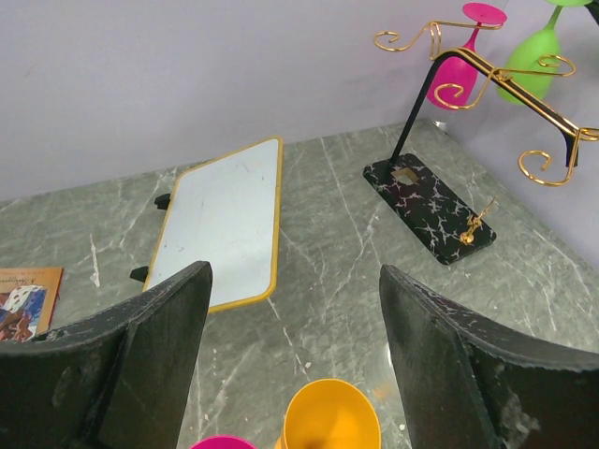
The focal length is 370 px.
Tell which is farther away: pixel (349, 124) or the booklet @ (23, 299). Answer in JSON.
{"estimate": "pixel (349, 124)"}

